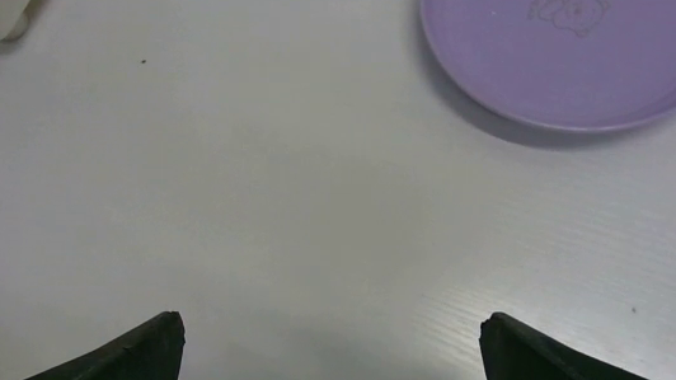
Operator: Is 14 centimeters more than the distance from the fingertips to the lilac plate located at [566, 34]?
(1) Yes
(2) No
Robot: (2)
